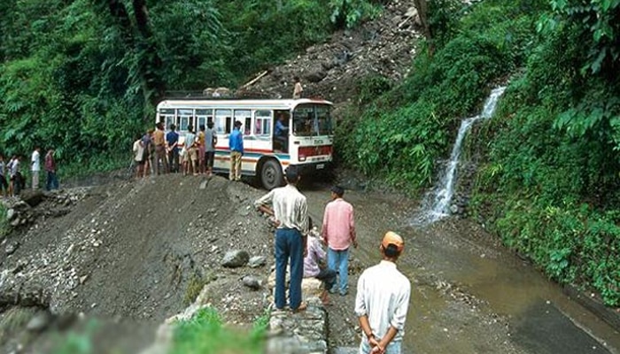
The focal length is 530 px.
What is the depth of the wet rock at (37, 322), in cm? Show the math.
Opposite edges: (48, 313), (30, 331)
True size ≈ 7.7 cm
Size in pixels = √((48 − 30)² + (331 − 313)²) = 25 px
Depth = focal length × true size / size in pixels = 530 × 7.7 / 25 = 163.2 cm
